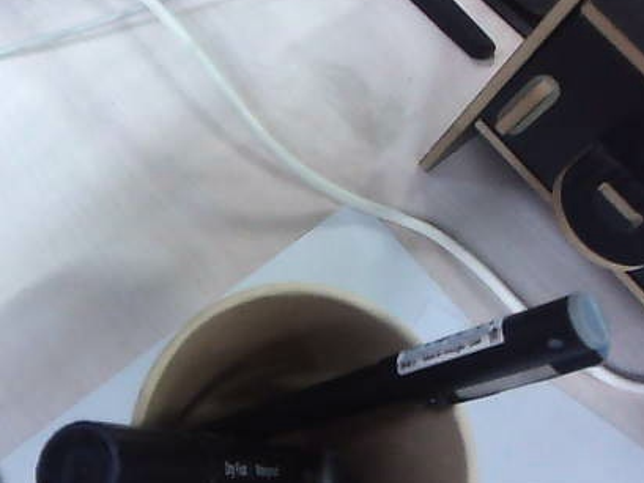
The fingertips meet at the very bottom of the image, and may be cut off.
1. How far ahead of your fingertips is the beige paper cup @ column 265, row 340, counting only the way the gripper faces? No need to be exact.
8 cm.
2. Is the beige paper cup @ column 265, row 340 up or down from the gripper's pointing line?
Down.
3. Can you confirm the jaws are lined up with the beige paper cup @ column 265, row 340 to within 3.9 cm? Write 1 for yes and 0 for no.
0
